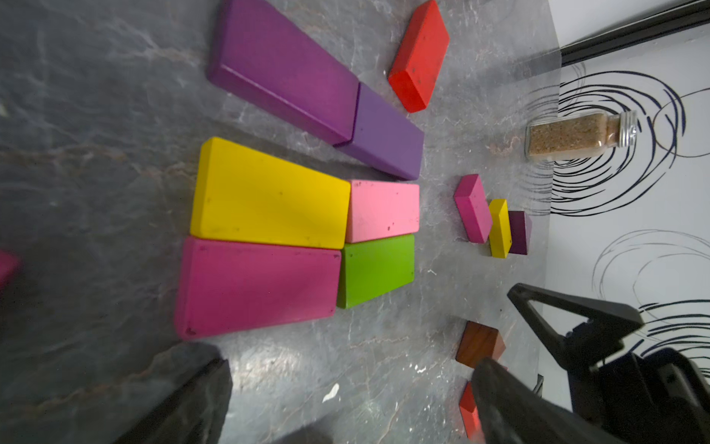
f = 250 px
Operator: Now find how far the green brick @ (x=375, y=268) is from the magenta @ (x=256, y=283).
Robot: 0.065m
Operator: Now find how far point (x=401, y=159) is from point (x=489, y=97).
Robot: 0.207m
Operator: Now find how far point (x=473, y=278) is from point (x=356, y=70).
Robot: 0.230m
